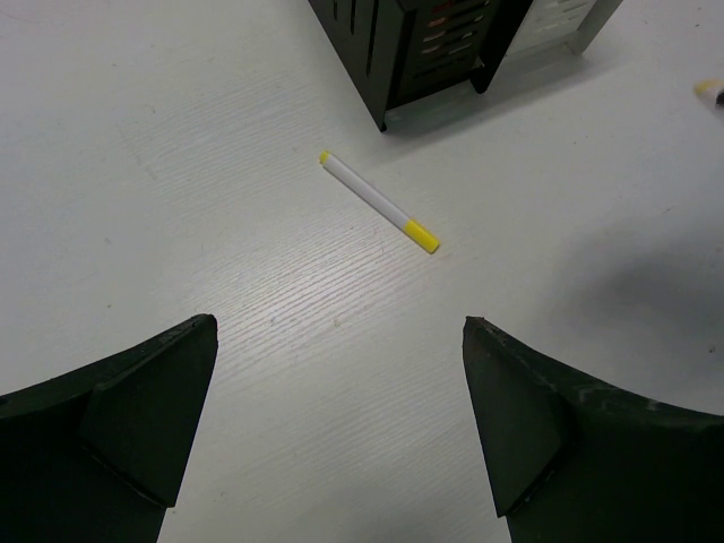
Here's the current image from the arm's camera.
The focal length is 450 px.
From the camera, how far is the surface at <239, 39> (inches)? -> Approximately 15.8 in.
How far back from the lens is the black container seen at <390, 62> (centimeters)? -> Approximately 30.6 cm.
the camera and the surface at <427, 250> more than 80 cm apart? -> Nope.
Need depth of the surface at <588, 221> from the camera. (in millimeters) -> Approximately 374 mm.
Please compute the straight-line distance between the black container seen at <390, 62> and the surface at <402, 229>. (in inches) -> Approximately 4.8 in.
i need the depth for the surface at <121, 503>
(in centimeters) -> Approximately 9.1 cm.
